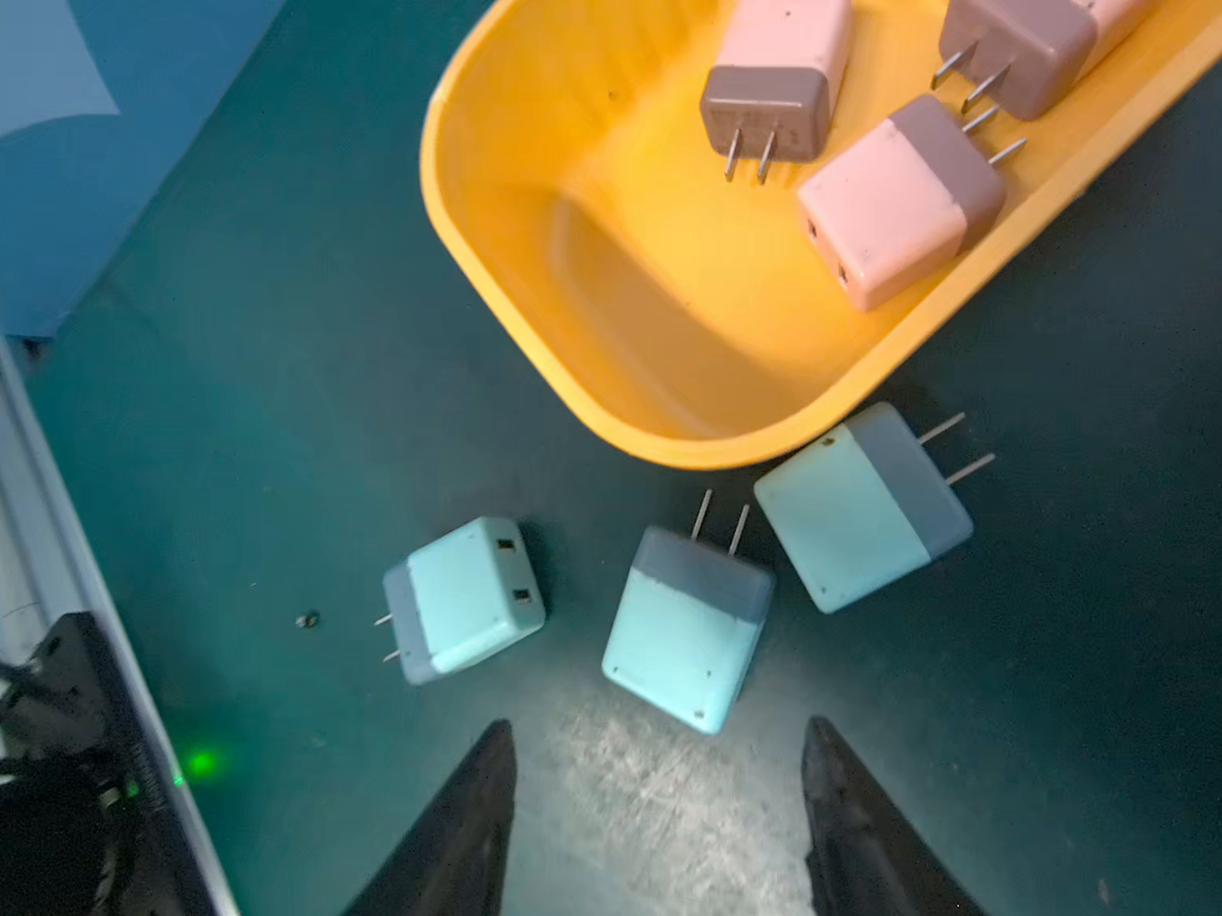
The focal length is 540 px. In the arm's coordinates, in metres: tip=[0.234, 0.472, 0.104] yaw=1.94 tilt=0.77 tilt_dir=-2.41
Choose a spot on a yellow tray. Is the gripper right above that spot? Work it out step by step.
Yellow tray: pixel (477, 249)
Spot straight below the gripper: (735, 706)
Offset right in the image: about -0.064 m
Offset up in the image: about 0.120 m
Image right, in the arm's axes = (cos(yaw), sin(yaw)) = (cos(1.94), sin(1.94)) = (-0.361, 0.933)
Image up, in the arm's axes = (-sin(yaw), cos(yaw)) = (-0.933, -0.361)
Move = offset right * image right + offset up * image up = -0.064 * (-0.361, 0.933) + 0.120 * (-0.933, -0.361) = (-0.089, -0.103) m
New position = tip + move = (0.234, 0.472) + (-0.089, -0.103) = (0.145, 0.369) m
Distance to move = sqrt((-0.089)^2 + (-0.103)^2) = 0.136 m
Lined up (within 0.02 m)? 0.136 >= 0.02, so no
